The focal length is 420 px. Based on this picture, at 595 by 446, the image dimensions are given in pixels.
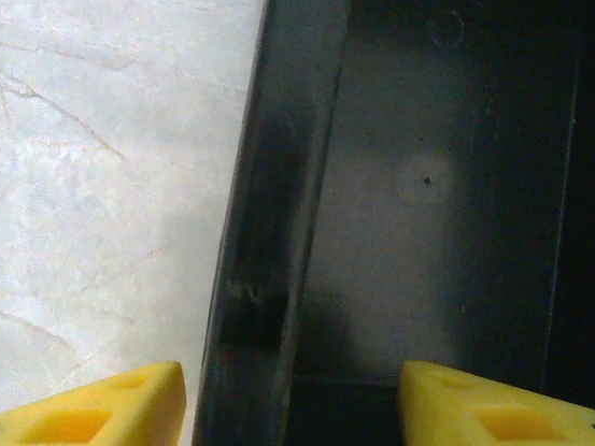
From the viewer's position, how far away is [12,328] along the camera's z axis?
11.1 cm

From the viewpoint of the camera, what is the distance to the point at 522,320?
0.138 meters

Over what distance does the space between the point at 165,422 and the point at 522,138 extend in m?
0.133

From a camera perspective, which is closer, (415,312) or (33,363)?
(33,363)

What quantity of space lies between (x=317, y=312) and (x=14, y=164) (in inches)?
3.72

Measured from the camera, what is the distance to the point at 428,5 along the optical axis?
0.135m

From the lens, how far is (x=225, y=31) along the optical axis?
12.4cm

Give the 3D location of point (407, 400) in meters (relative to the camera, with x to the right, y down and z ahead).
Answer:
(0.023, 0.037, 0.088)

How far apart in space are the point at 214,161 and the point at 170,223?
0.022 m

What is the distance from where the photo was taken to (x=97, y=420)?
0.226 ft

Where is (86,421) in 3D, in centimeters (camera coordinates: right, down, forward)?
(-3.5, 3.3, 6.9)

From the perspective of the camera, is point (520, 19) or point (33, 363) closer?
point (33, 363)

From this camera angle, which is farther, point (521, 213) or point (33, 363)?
point (521, 213)

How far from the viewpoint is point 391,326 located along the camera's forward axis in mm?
131

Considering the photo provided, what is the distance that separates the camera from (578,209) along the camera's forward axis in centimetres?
13.2

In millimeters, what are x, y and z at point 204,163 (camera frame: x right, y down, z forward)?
(-27, -17, 122)

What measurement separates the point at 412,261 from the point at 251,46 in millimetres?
82

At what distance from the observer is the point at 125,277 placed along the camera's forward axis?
0.117m

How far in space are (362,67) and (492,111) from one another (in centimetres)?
4.5

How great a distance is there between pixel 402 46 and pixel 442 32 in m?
0.014

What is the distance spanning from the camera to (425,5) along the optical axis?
13.4 cm
